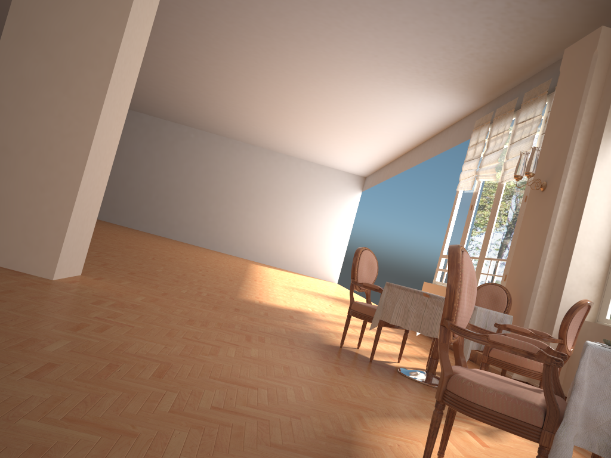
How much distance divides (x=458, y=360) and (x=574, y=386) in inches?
28.1

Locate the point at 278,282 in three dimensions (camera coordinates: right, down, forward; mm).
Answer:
(-573, 992, 11175)

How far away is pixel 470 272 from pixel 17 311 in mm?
2390

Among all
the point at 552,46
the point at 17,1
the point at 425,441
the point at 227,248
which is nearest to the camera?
the point at 425,441

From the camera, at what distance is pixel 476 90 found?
336 inches

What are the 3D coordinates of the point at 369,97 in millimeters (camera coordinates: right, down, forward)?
(1240, -2693, 10325)

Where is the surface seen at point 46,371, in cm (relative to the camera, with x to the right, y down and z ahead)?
(-103, 54, 210)

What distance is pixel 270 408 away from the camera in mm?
2404

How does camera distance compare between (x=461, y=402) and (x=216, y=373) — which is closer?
(x=461, y=402)

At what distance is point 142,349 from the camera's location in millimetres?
2834

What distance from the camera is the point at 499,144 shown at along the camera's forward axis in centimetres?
768

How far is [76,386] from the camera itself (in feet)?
6.64

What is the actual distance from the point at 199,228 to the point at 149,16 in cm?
1427

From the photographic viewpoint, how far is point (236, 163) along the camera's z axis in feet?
61.9

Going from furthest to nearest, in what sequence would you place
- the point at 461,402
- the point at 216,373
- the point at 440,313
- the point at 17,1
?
the point at 17,1 → the point at 440,313 → the point at 216,373 → the point at 461,402

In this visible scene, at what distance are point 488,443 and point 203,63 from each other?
32.7 feet

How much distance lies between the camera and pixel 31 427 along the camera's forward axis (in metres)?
1.59

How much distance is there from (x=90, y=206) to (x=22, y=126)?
0.81m

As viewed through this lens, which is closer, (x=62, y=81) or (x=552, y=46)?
(x=62, y=81)

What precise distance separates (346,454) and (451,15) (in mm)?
5865

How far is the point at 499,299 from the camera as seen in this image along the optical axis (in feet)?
16.1

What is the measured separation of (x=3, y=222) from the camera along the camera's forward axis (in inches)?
163

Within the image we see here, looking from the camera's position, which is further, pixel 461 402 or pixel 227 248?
pixel 227 248
